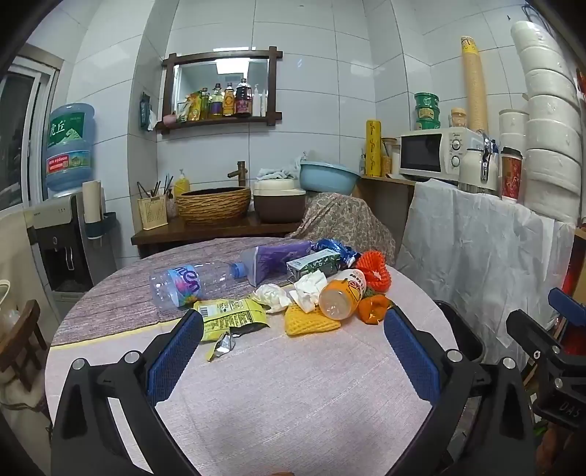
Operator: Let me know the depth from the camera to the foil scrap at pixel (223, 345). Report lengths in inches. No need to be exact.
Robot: about 11 in
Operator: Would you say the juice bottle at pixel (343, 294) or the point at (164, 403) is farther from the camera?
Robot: the juice bottle at pixel (343, 294)
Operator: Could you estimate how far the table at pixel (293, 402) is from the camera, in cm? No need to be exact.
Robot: about 21 cm
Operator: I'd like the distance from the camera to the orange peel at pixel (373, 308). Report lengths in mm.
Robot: about 350 mm
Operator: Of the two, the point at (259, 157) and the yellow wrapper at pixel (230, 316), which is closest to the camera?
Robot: the yellow wrapper at pixel (230, 316)
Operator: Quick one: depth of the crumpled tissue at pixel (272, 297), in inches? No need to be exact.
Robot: about 14 in
